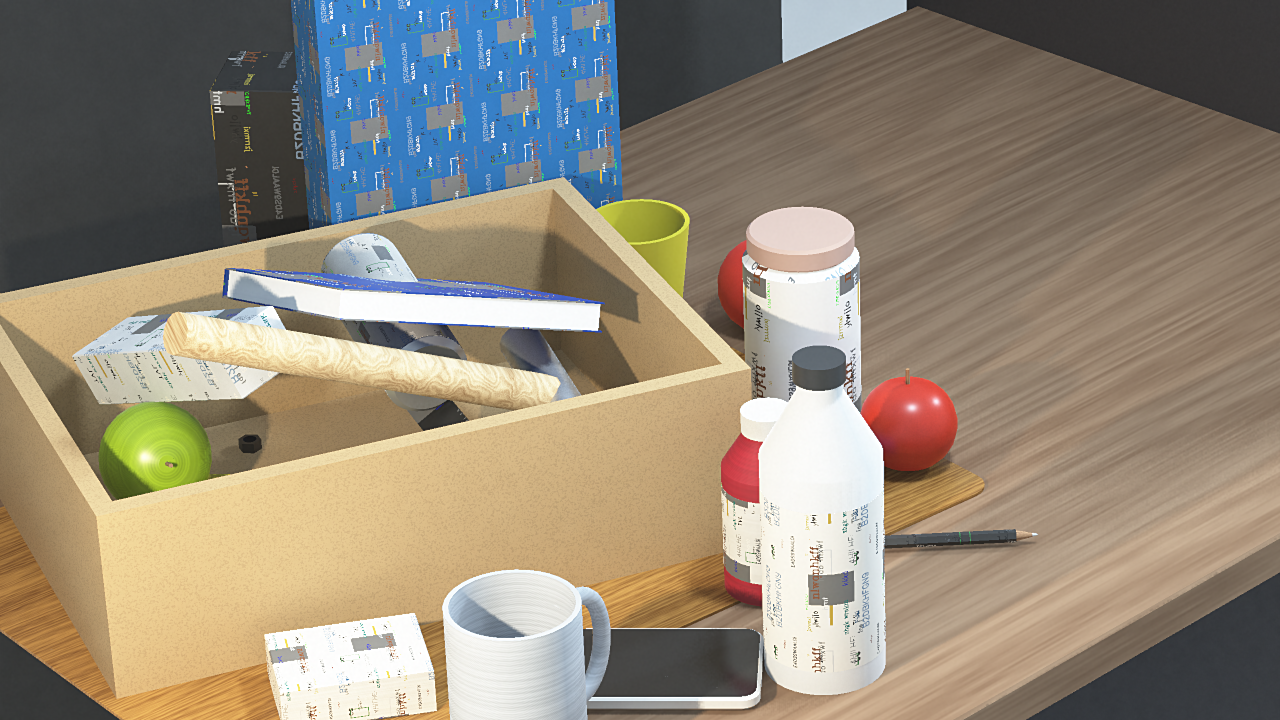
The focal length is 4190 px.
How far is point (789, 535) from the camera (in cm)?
233.8
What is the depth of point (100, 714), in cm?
314.2
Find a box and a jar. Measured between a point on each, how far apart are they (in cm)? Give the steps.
Box: pixel (352, 670), depth ≈ 236.4 cm
Jar: pixel (800, 296), depth ≈ 258.3 cm
Difference across the image ≈ 33.8 cm
Depth difference = 258.3 - 236.4 = 21.9 cm
Straight-line distance = √(difference across the image² + depth difference²) = √(33.8² + 21.9²) = 40.3 cm
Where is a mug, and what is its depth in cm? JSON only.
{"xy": [522, 647], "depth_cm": 223.8}
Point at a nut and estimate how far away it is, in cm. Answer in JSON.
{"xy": [250, 443], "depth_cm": 264.7}
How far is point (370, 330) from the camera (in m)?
2.542
